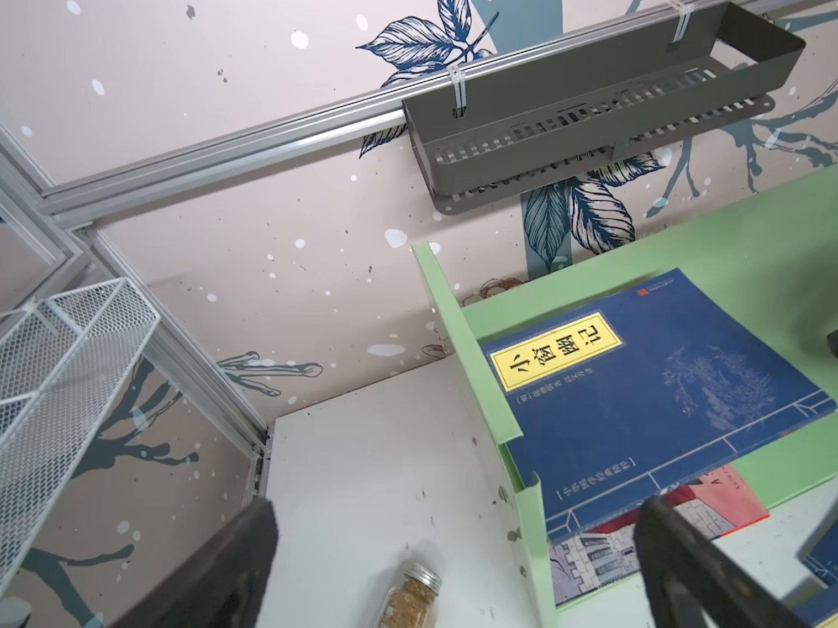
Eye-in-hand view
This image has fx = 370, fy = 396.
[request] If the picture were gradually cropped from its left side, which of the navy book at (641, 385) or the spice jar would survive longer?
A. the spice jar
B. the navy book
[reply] B
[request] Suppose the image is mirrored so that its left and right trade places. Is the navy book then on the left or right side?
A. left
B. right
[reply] A
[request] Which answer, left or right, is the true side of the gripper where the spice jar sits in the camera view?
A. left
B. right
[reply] A
